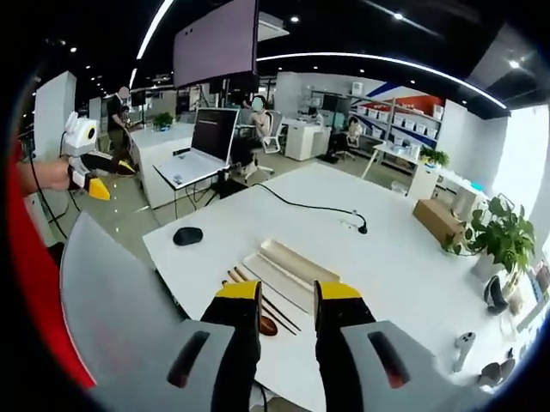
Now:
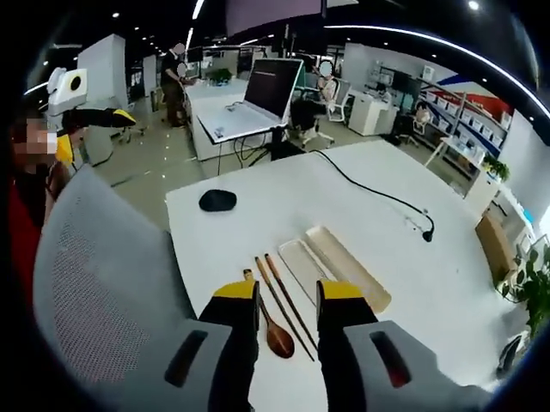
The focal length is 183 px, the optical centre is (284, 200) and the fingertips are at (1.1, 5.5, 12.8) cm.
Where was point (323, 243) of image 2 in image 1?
[276, 251]
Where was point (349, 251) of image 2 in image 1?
[297, 253]
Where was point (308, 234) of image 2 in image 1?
[263, 247]
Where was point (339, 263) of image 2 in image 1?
[292, 262]
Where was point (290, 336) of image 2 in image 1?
[271, 320]
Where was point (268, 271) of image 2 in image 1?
[240, 279]
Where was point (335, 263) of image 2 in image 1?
[289, 263]
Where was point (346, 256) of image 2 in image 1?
[296, 257]
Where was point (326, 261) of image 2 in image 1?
[282, 263]
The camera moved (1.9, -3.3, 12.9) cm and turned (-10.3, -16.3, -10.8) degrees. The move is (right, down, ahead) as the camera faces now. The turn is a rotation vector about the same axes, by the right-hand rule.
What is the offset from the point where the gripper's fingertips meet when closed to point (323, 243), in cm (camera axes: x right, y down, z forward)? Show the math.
Match in image 1: (276, 251)
Lens distortion: small
Without the rotation = (276, 251) rotated by (10.3, 16.3, 10.8) degrees = (322, 220)
Parallax in y = 220 - 243 = -23 px
Pixels from centre = 220 - 200 = 20 px
Depth = (focal length × move down - pixels from centre × move ahead) / parallax = (183 × (-3.3) - 20 × 12.9) / (-23) = (-603.9 - 258) / (-23) = -861.9 / (-23) = 37.5 cm
Right of the camera ≈ 8.3 cm
Down from the camera ≈ 9.1 cm
From the fingertips = (right, down, depth) - fingertips = (8.3, 9.1, 37.5) - (1.1, 5.5, 12.8) = (7.2, 3.6, 24.7) cm
Between the fingers? no
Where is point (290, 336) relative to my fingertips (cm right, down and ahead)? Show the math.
Match in image 1: (271, 320)
Lens distortion: too large to triangulate
Estimated depth ≈ 23.9 cm
Right of the camera ≈ 1.1 cm
Down from the camera ≈ 22.3 cm
From the fingertips = (right, down, depth) - fingertips = (1.1, 22.3, 23.9) - (1.1, 5.5, 12.8) = (0.0, 16.8, 11.1) cm
Between the fingers? no
